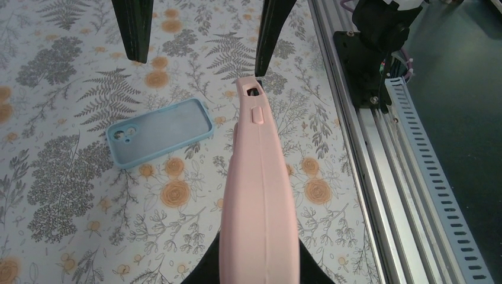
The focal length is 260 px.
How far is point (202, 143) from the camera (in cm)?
39.6
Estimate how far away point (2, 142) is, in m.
0.365
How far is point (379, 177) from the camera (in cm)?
39.5
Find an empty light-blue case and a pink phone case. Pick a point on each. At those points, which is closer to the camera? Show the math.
Empty light-blue case: pixel (160, 132), depth ≈ 39.7 cm
Pink phone case: pixel (261, 196), depth ≈ 6.1 cm
Compare the depths: 6.1 < 39.7
Closer to the camera: pink phone case
